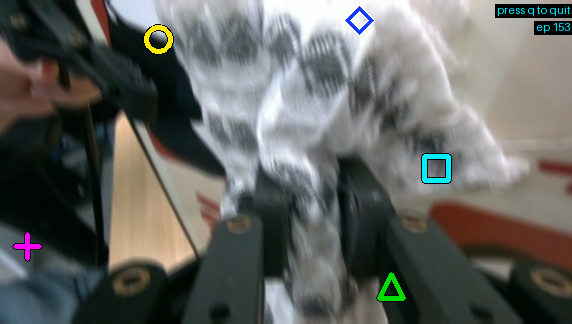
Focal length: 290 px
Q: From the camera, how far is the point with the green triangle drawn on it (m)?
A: Around 0.070 metres
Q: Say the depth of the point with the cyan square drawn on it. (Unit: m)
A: Around 0.082 metres
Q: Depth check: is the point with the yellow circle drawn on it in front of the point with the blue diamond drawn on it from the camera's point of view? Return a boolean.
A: False
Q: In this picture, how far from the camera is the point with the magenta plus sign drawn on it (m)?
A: Around 1.172 metres
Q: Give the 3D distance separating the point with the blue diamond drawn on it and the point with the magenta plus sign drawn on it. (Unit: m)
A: Around 1.574 metres
